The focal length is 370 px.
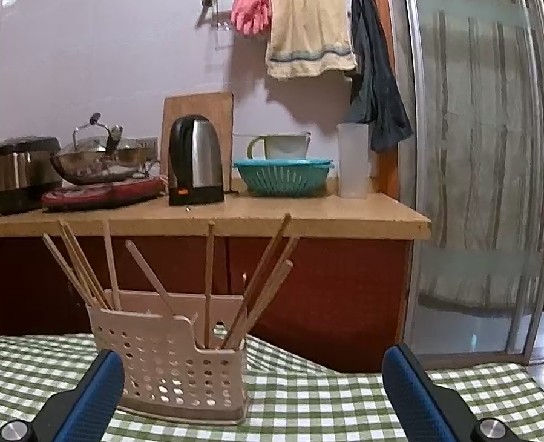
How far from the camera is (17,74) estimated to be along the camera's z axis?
52.18 inches

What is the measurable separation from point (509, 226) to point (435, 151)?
0.49 meters

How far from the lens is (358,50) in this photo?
110.0 centimetres

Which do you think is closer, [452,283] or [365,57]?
[365,57]

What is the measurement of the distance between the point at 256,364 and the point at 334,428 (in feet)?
0.76

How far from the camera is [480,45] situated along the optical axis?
4.428 ft

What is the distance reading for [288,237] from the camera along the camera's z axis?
28.55 inches

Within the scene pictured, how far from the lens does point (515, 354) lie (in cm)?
140.8

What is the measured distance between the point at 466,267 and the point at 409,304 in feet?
1.07

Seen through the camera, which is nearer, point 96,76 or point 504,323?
point 96,76

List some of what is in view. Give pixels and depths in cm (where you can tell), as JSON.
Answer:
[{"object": "kitchen counter", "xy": [201, 216]}, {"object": "sliding glass door", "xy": [492, 149]}, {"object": "kettle", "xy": [196, 161], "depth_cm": 89.9}]

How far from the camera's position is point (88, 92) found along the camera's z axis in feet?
4.28

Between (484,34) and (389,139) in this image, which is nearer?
(389,139)

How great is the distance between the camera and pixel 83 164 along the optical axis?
3.114ft

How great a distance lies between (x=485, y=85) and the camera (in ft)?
4.52

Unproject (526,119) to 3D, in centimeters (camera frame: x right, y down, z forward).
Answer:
(116.3, -48.9, 136.2)

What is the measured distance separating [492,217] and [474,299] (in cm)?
38.6

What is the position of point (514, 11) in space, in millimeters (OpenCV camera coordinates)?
(1156, -1022, 1279)
